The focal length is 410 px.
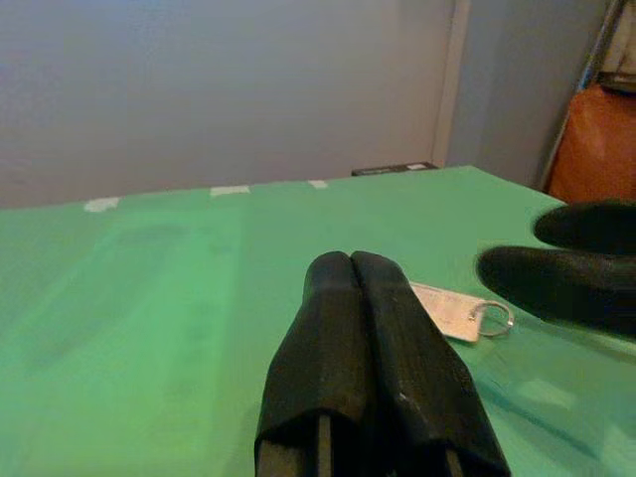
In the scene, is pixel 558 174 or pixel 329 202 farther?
pixel 558 174

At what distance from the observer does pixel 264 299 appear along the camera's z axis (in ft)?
0.932

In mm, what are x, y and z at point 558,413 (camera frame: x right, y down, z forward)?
(120, 89, 206)

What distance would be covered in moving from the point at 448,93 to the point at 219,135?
18.45 inches

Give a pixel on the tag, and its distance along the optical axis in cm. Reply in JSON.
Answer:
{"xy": [446, 309], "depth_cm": 27.0}

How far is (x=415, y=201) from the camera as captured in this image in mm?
454

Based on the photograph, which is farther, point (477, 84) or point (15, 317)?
point (477, 84)

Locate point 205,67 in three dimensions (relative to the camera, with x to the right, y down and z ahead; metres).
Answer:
(-0.176, -0.257, 0.600)

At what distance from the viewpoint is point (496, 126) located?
0.895 meters

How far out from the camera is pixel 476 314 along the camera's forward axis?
0.868 feet

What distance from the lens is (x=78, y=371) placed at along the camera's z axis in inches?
8.72

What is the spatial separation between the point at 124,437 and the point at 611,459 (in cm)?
22.4

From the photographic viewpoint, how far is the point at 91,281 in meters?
0.301

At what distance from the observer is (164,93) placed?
0.591 metres

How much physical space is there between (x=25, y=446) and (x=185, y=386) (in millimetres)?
71

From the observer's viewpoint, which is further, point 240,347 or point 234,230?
point 234,230

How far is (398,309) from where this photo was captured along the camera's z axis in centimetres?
7.0

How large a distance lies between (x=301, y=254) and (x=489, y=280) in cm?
19.8
